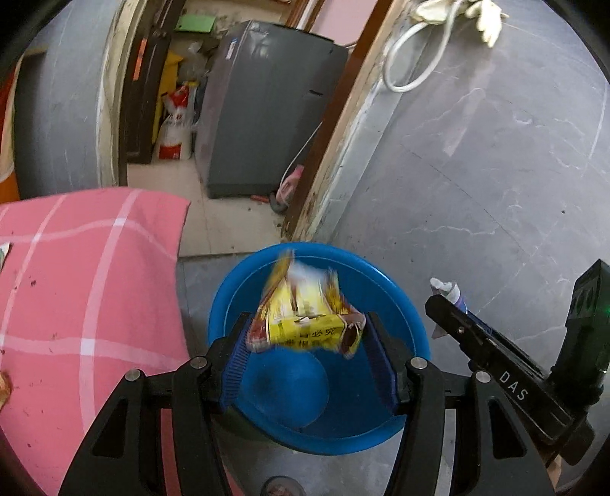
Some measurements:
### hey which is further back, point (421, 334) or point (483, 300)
point (483, 300)

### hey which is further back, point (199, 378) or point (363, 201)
point (363, 201)

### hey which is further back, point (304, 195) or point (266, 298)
point (304, 195)

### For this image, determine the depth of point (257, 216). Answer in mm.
1060

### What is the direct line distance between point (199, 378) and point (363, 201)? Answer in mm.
810

